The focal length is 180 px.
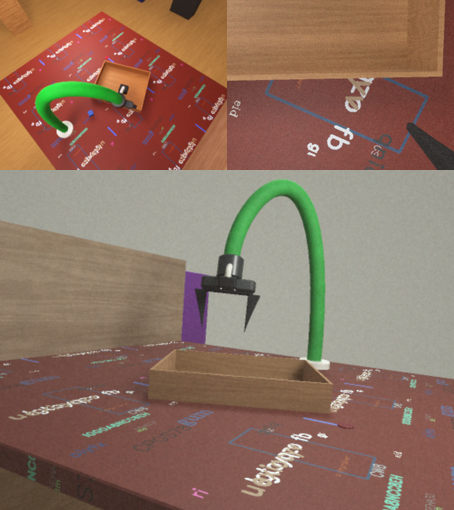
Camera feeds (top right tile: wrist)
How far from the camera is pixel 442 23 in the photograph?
0.540 feet

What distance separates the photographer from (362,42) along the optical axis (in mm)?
203

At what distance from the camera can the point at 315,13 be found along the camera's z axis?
189mm

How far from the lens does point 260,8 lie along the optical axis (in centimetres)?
17.8

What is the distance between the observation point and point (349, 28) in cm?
19.8

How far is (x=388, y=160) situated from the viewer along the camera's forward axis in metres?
0.23

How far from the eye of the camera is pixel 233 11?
0.567 feet
